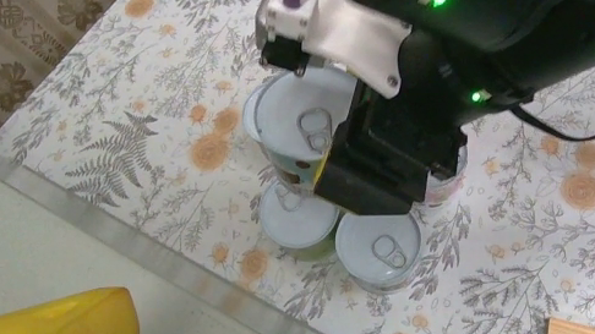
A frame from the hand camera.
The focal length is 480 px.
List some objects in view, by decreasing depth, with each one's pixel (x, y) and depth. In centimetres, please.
metal tin can: [304, 226]; 42.9 cm
metal tin can: [381, 255]; 41.1 cm

